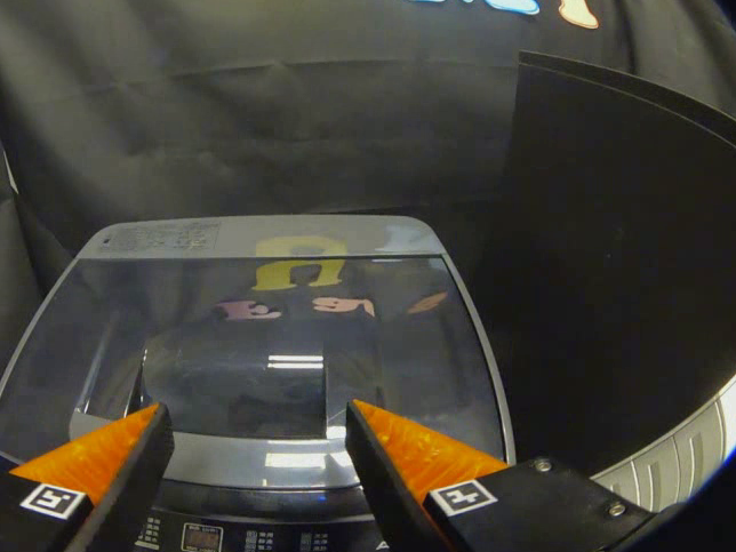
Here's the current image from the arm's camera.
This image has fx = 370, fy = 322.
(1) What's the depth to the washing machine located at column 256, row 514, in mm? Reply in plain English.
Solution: The washing machine located at column 256, row 514 appears at a camera distance of 162 mm.
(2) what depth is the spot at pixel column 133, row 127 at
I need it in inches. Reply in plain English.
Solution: From where the picture was taken, the spot at pixel column 133, row 127 is about 21.8 in away.
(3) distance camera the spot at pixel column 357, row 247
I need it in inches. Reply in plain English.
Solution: The range from the camera to the spot at pixel column 357, row 247 is 14.0 in.
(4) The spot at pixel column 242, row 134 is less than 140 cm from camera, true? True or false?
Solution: True.
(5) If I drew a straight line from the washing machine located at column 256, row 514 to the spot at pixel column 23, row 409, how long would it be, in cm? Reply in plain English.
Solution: Straight-line distance, the washing machine located at column 256, row 514 to the spot at pixel column 23, row 409: 20.1 cm.
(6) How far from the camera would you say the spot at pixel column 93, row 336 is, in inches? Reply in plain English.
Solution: Looking through the camera, the spot at pixel column 93, row 336 is about 10.0 in away.
